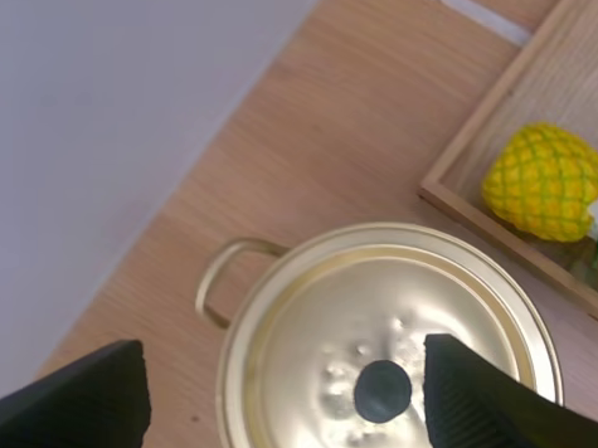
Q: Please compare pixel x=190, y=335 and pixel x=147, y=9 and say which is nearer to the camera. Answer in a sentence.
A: Pretty sure it's pixel x=147, y=9.
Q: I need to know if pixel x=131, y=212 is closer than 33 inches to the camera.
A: Yes.
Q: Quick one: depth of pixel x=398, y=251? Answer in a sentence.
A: Its depth is about 9.9 inches.
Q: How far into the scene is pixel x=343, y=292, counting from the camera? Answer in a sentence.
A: The camera is 10.1 inches from pixel x=343, y=292.
